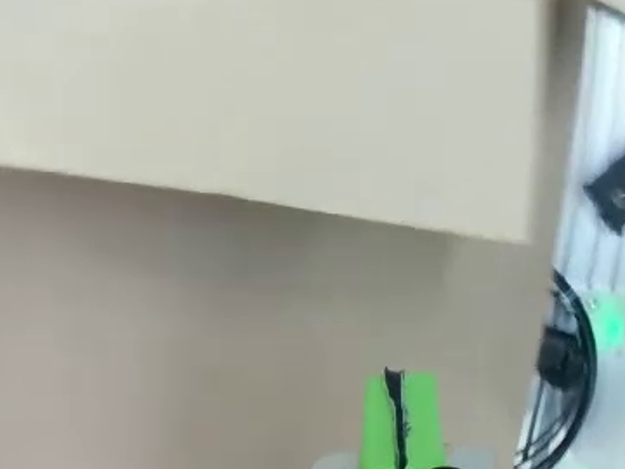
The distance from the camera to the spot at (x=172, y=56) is 25.2 cm.
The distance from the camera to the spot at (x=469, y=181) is 26.6 cm.
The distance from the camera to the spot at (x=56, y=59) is 24.4 cm.
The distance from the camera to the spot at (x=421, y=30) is 27.3 cm.
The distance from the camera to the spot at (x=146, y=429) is 37.5 cm.
